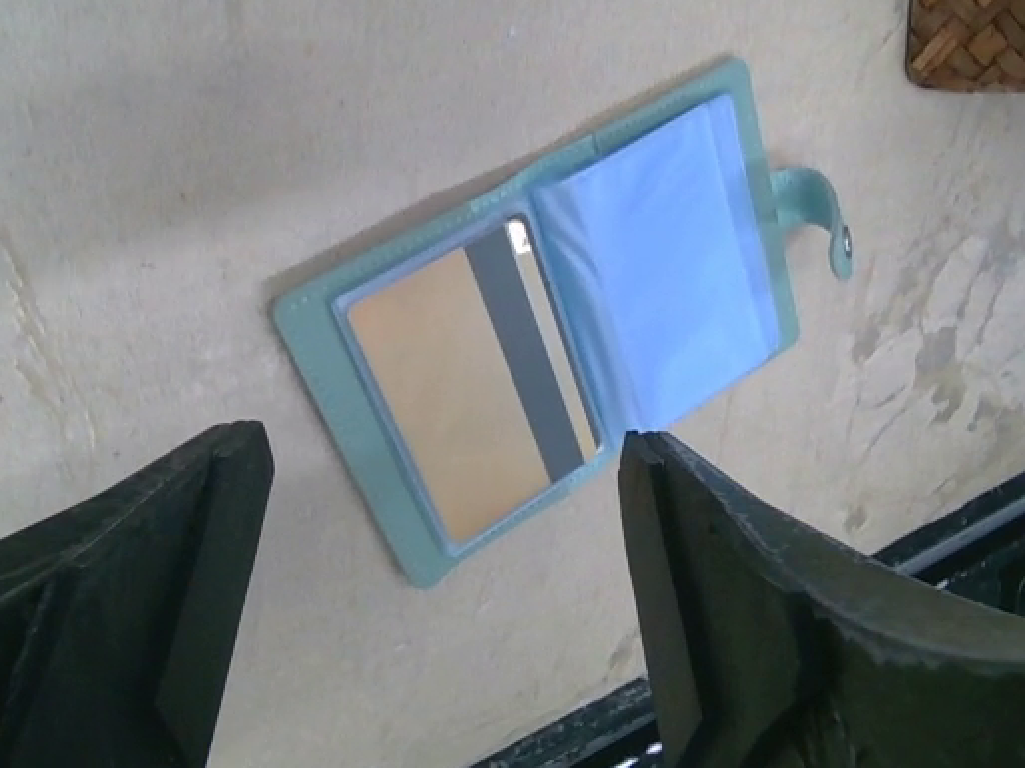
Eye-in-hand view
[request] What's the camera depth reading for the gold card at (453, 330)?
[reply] 23.7 cm
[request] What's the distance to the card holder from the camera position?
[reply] 24.8 cm
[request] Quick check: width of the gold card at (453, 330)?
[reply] 5.5 cm
